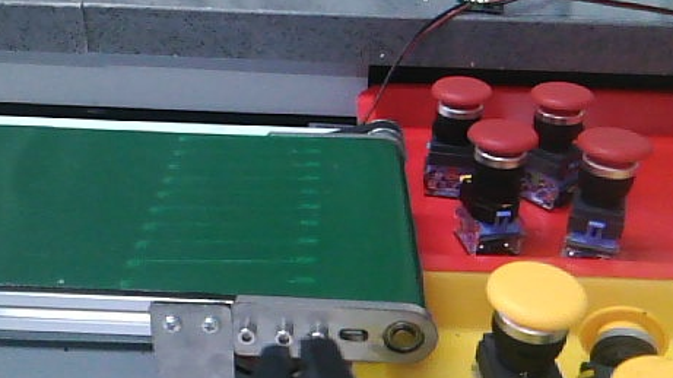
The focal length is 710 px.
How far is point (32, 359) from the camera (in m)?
0.365
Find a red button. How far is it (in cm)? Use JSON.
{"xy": [500, 137], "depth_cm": 39.4}
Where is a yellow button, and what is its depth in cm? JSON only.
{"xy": [536, 295], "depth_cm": 27.6}
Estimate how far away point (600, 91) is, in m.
0.550
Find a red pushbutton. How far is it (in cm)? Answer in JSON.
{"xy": [454, 91], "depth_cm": 45.3}
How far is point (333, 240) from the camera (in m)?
0.327
